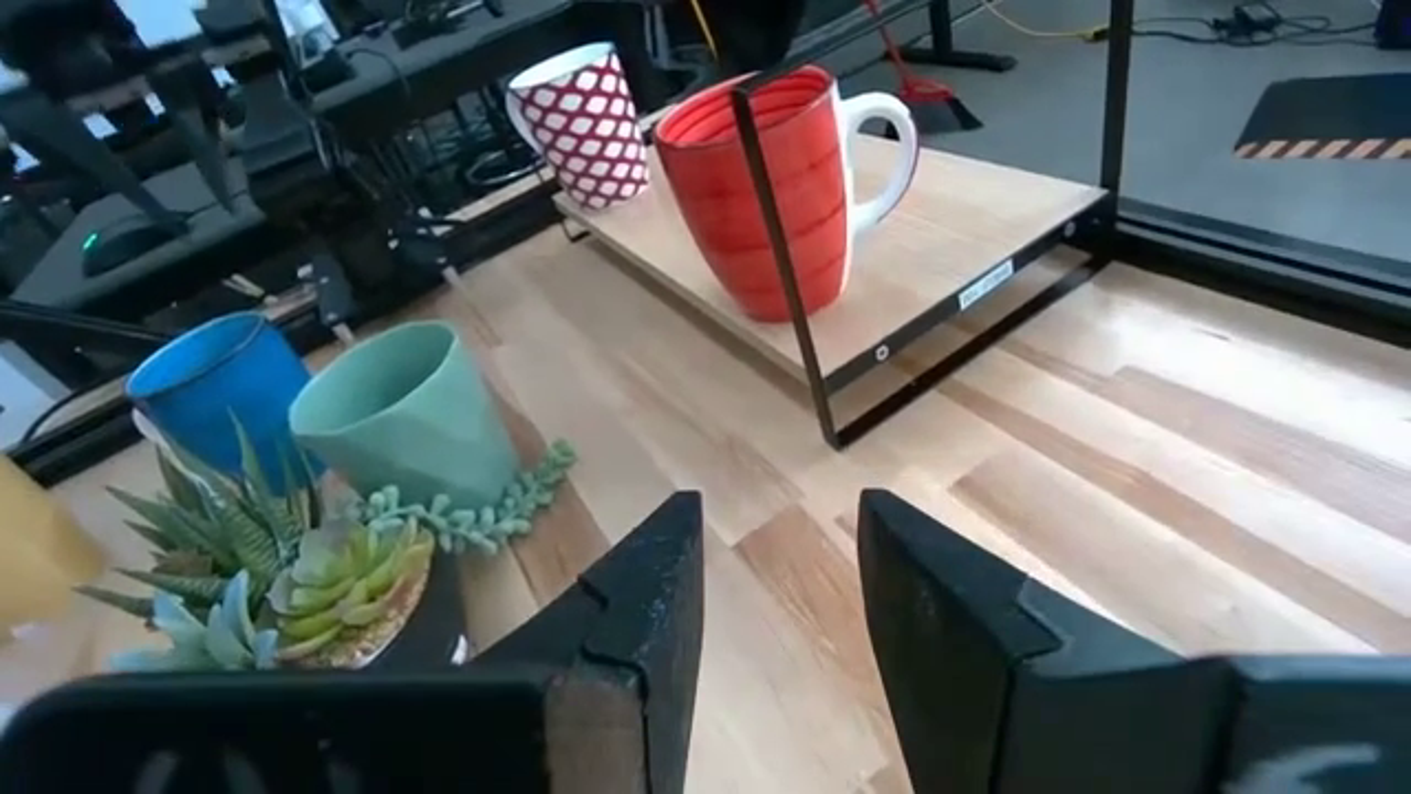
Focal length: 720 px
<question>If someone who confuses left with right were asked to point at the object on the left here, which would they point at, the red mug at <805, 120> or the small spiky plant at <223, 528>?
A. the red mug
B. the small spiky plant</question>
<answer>A.</answer>
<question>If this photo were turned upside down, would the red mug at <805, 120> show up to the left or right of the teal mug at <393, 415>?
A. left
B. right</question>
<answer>A.</answer>
